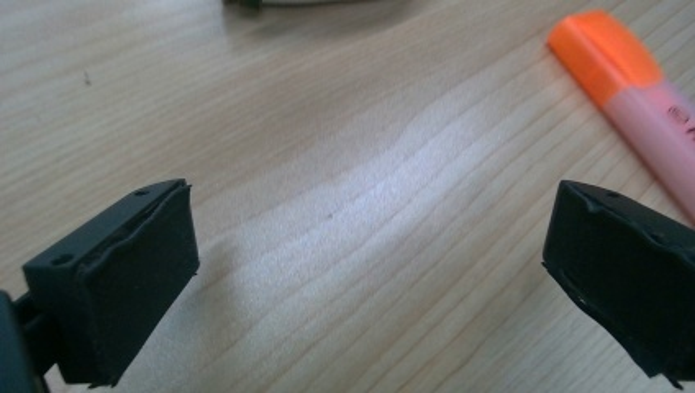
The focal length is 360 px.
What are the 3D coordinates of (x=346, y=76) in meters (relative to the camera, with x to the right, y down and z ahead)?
(0.000, -0.048, 0.141)

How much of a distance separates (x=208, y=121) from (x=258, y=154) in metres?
0.02

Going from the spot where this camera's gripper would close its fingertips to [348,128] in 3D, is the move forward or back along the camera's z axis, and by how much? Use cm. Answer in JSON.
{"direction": "forward", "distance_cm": 1.8}

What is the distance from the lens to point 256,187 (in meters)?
0.12

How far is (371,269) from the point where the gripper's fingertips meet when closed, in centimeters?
1.7

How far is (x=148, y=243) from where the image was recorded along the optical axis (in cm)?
6.9

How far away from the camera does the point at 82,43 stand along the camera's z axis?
0.14 meters

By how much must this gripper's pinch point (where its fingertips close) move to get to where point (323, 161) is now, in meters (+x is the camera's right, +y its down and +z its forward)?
(-0.018, -0.019, 0.012)

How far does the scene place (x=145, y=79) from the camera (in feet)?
0.44

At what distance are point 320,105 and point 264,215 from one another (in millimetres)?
48

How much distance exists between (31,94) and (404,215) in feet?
0.46

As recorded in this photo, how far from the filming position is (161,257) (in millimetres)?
73

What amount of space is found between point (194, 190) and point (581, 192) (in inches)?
4.28

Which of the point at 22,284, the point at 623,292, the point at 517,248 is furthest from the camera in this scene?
the point at 517,248

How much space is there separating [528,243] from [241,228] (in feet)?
0.31

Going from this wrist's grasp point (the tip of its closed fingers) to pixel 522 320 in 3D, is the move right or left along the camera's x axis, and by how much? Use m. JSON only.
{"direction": "right", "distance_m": 0.042}

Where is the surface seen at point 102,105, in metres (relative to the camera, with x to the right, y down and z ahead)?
(-0.088, -0.033, 0.127)

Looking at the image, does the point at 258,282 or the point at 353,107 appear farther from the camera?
the point at 353,107

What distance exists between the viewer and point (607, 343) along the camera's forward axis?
0.10m

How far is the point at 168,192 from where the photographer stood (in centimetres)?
7.7

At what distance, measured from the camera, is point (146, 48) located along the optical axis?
139 mm

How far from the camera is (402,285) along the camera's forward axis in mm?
108

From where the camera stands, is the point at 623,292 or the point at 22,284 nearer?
the point at 623,292

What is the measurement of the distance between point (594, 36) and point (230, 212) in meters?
0.16

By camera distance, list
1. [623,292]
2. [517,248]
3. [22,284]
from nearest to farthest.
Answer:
[623,292], [22,284], [517,248]

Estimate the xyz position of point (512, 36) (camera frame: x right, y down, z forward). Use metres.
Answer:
(0.074, -0.071, 0.158)

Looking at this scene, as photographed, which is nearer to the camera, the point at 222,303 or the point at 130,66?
the point at 222,303
